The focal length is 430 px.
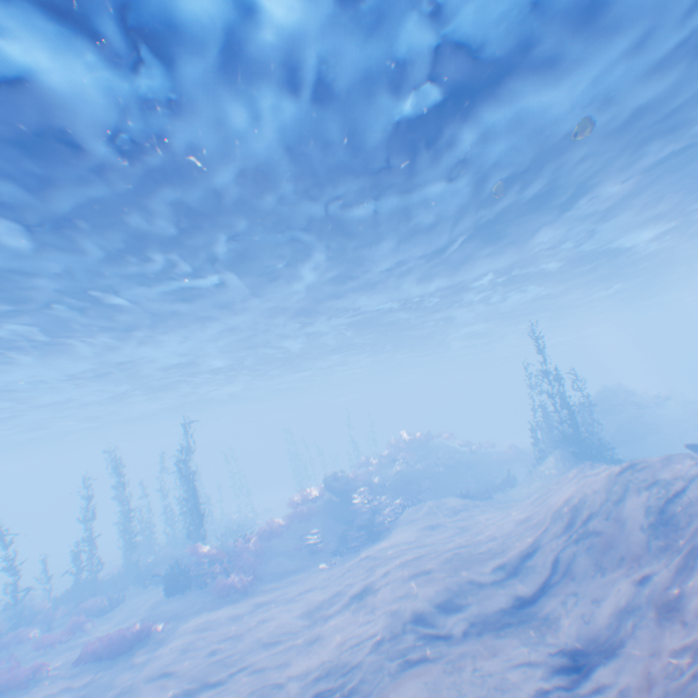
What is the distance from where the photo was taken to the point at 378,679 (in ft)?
27.2

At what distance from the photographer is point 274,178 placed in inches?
490

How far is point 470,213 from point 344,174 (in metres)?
6.47

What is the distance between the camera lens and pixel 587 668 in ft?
22.2

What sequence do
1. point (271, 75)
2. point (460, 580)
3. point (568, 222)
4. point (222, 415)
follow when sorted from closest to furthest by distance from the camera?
point (271, 75), point (460, 580), point (568, 222), point (222, 415)

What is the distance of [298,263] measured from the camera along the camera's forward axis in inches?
722

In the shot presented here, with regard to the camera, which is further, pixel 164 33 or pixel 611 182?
pixel 611 182

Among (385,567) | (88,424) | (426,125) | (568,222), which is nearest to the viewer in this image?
(426,125)

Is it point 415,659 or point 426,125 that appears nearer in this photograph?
point 415,659

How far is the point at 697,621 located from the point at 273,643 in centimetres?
1052

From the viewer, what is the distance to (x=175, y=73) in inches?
343

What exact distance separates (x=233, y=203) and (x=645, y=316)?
69170mm

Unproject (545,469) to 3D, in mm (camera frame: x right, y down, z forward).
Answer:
(9748, 5996, 20659)

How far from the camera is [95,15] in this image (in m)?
7.44

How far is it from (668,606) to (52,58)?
1371 centimetres

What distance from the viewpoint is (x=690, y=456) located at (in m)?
9.09

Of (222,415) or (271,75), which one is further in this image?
(222,415)

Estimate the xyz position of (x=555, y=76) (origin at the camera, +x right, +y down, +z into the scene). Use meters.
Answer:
(5.10, -6.69, 10.71)

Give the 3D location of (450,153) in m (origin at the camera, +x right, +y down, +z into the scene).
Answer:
(3.05, -5.76, 12.97)

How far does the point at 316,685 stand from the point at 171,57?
12.8 m

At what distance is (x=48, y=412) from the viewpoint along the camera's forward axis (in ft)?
119

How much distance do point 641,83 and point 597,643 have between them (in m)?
13.6

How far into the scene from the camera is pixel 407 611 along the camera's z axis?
404 inches
